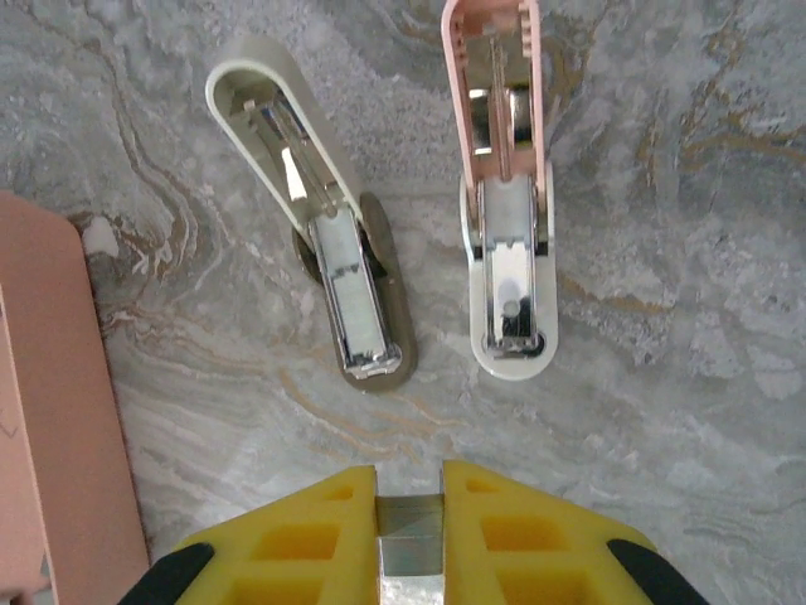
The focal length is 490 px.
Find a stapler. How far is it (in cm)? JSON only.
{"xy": [491, 37], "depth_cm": 11.3}
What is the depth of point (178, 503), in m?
0.191
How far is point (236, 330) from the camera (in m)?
0.191
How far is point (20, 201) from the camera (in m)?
0.187
